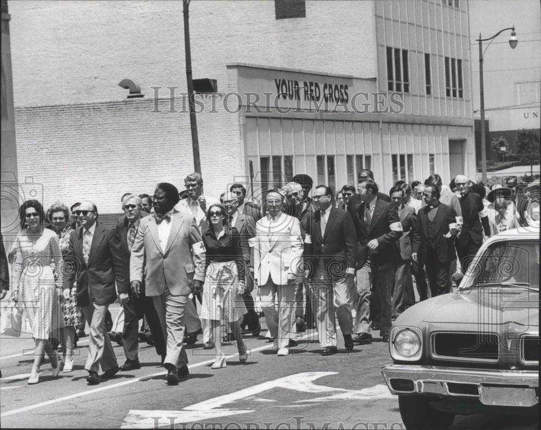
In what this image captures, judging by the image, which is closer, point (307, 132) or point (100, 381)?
point (100, 381)

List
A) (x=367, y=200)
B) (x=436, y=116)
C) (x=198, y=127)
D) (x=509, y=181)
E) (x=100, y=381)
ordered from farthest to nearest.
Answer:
(x=436, y=116), (x=198, y=127), (x=509, y=181), (x=367, y=200), (x=100, y=381)

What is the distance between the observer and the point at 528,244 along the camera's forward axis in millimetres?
8070

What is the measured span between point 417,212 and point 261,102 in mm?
20695

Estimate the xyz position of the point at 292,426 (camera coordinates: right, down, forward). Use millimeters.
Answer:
(171, 1652, 7605)

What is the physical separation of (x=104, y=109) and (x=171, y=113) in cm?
273

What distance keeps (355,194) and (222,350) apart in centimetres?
404

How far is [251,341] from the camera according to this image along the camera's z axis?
1302 cm

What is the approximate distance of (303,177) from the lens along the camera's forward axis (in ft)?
51.4

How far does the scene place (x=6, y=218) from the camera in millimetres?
22469

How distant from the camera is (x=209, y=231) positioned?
1129cm

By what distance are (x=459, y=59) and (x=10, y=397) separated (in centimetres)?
4909

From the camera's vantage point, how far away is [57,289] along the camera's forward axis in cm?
1088

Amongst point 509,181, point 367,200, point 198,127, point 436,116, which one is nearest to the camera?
point 367,200

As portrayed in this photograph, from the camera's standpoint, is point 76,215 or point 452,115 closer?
point 76,215

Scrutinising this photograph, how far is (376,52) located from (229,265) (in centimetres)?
3484

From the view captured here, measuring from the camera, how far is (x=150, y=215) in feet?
34.9

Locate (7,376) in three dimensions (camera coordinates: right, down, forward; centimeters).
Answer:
(-299, 184, 1109)

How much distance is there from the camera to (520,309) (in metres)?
7.23

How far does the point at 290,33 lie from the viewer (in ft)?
146

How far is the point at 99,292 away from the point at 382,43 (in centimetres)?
3703

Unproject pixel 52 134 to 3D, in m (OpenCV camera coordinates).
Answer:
(-8.03, -2.97, 35.84)

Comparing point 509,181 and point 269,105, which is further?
point 269,105
